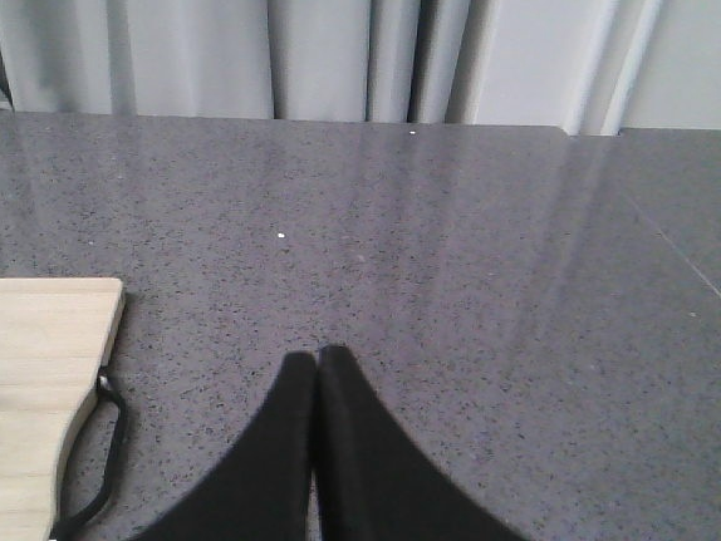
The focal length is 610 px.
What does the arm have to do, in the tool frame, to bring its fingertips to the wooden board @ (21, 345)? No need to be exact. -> 18 cm to the left, 13 cm down and 23 cm forward
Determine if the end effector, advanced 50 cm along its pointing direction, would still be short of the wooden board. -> no
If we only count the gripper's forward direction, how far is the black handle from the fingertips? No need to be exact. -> about 12 cm
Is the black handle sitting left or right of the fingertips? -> left
